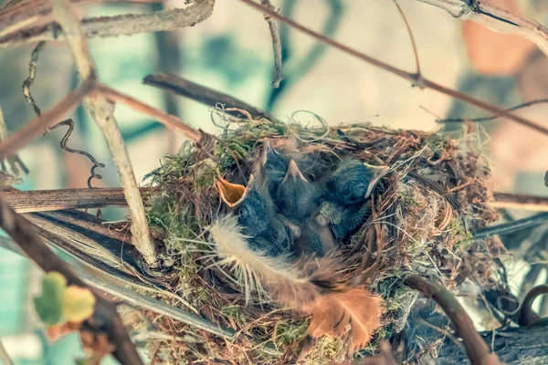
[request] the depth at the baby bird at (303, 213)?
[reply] Seen from the camera, the baby bird at (303, 213) lies at a depth of 25.1 centimeters.
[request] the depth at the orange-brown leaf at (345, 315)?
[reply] Seen from the camera, the orange-brown leaf at (345, 315) lies at a depth of 18.7 centimeters.
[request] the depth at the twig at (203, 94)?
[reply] Seen from the camera, the twig at (203, 94) lies at a depth of 26.9 centimeters.
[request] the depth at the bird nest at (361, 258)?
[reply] Seen from the camera, the bird nest at (361, 258) lies at a depth of 22.4 centimeters.
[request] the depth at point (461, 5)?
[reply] Seen from the camera, point (461, 5) lies at a depth of 19.5 centimeters.
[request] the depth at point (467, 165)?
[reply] Seen from the camera, point (467, 165) lies at a depth of 25.5 centimeters.
